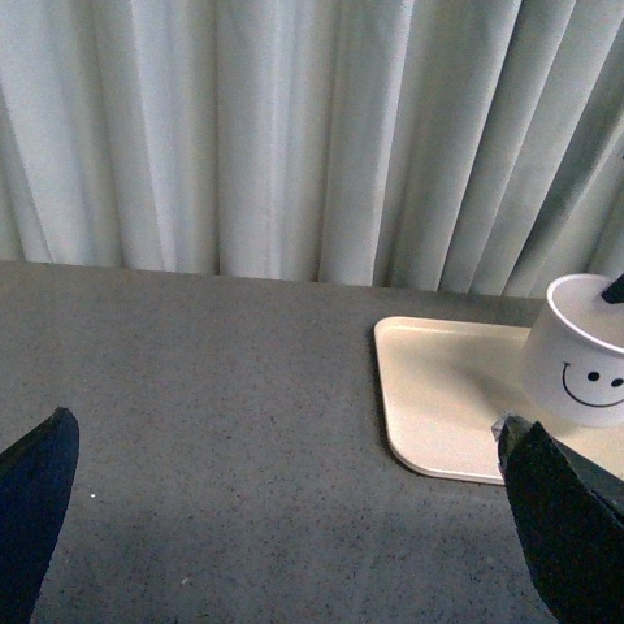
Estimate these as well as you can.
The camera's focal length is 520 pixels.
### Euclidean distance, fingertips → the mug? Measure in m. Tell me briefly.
Close to 0.348 m.

